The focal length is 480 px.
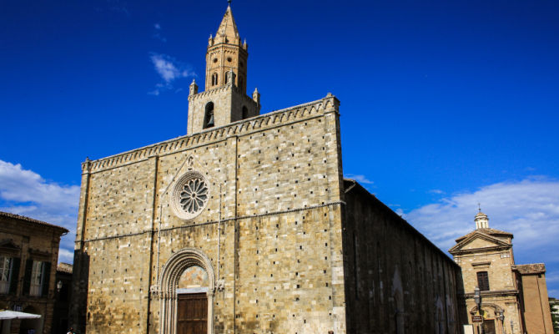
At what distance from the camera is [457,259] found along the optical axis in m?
45.8

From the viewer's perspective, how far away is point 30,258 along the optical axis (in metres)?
24.2

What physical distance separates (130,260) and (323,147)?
36.8ft

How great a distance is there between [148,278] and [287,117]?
9863 mm

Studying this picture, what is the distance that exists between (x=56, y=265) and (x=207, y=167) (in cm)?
1035

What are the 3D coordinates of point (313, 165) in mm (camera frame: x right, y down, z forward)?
(1372, -51, 19688)

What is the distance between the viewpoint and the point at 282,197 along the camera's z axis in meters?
20.1

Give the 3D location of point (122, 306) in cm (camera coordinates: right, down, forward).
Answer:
(-747, 660, 2303)

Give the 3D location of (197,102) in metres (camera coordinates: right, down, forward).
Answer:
(-4.94, -3.89, 29.16)

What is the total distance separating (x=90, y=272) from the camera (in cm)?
2497

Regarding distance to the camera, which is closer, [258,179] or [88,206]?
[258,179]

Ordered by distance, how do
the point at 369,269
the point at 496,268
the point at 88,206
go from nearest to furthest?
1. the point at 369,269
2. the point at 88,206
3. the point at 496,268

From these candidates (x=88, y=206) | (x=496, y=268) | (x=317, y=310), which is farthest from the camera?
(x=496, y=268)

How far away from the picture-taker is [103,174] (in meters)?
26.7

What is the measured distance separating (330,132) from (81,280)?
50.3 ft

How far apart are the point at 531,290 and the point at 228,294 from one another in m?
36.1

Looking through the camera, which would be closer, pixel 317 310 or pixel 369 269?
pixel 317 310

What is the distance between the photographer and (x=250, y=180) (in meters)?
21.1

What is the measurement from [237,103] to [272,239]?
11.3m

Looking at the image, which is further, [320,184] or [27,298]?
[27,298]

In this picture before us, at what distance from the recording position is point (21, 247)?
23812 mm

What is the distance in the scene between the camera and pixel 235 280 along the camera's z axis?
20.0 m

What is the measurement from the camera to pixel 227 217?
69.2ft
